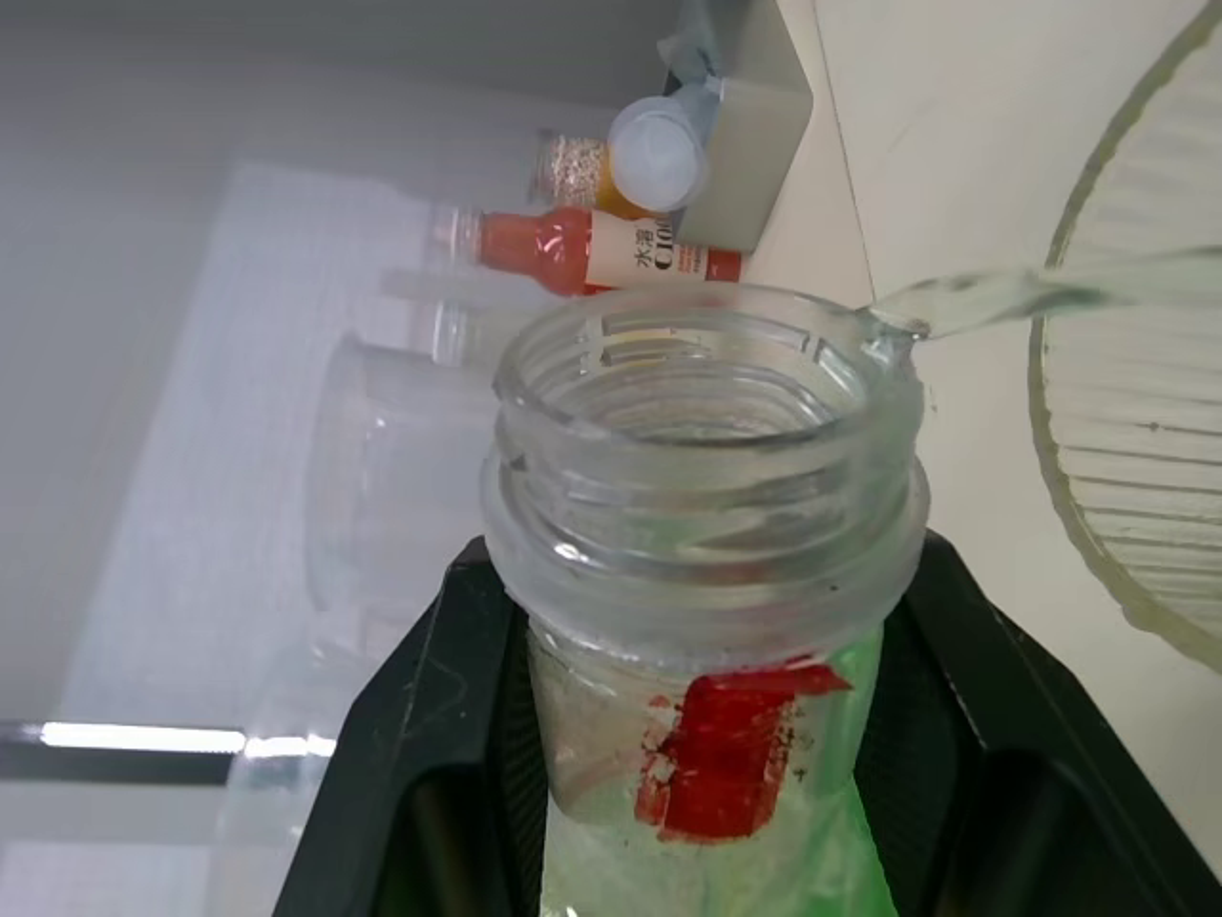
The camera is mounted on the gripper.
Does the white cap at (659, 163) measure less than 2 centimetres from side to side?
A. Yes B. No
B
